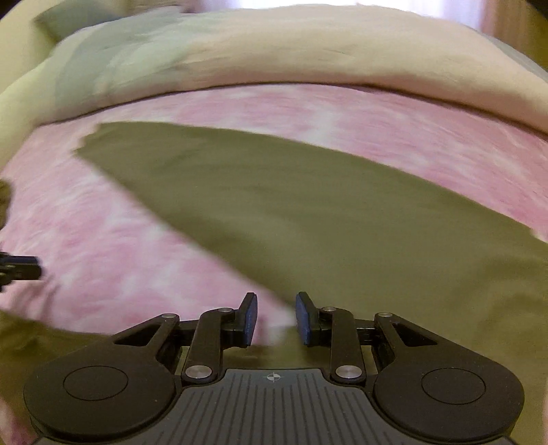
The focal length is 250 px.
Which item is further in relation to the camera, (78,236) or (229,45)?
(229,45)

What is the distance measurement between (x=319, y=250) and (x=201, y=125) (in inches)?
10.29

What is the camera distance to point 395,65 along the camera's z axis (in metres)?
0.35

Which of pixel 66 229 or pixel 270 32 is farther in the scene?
pixel 270 32

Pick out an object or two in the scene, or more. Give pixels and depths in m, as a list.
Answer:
- bed (308,45): 0.379 m
- garment (308,212): 0.239 m

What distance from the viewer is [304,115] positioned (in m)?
0.33

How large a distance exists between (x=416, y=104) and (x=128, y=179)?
1.494ft

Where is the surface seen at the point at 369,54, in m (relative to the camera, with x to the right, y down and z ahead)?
(0.167, -0.338, 0.357)

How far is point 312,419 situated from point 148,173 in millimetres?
333

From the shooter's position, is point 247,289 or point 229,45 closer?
point 247,289

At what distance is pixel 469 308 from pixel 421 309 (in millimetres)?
52

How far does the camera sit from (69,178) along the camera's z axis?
32.7 centimetres

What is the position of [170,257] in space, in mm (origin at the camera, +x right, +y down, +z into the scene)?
(-102, 18, 226)

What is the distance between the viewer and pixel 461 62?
10.73 inches

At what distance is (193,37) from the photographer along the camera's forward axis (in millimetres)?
405

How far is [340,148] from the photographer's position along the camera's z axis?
28.5 cm

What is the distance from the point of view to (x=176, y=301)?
0.20 m

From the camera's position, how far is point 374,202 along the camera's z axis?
0.24m
